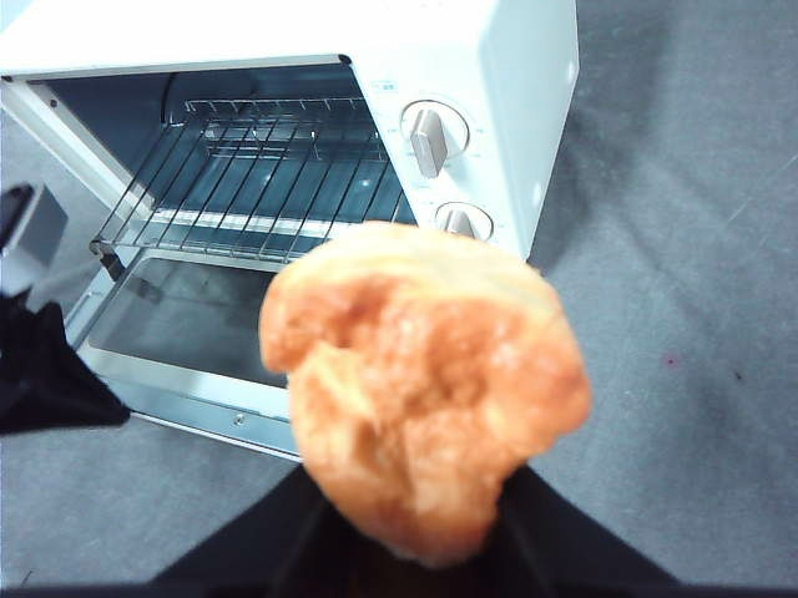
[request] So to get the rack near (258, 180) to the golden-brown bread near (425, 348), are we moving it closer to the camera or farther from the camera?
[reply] closer
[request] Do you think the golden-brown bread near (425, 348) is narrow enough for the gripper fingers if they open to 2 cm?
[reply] Nope
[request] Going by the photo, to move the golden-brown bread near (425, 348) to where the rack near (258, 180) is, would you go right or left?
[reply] left
